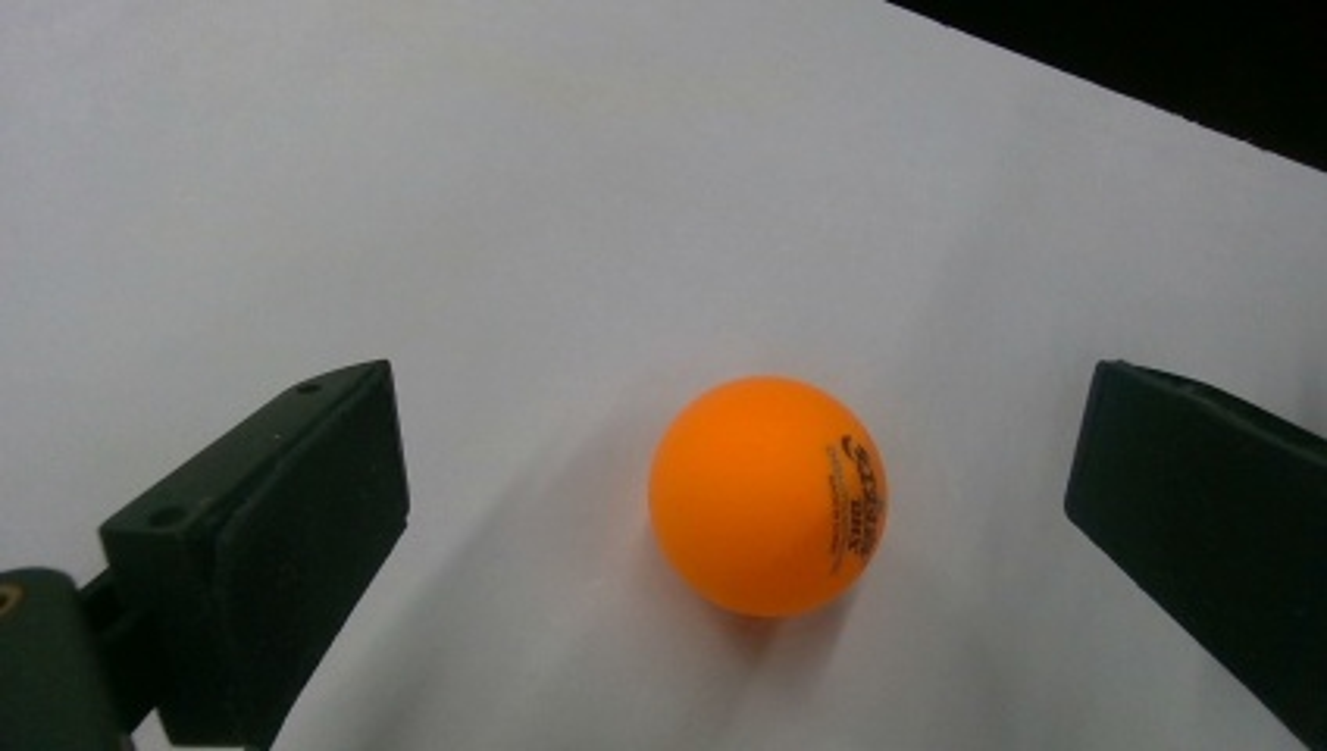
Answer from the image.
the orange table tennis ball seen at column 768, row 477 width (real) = 36 mm
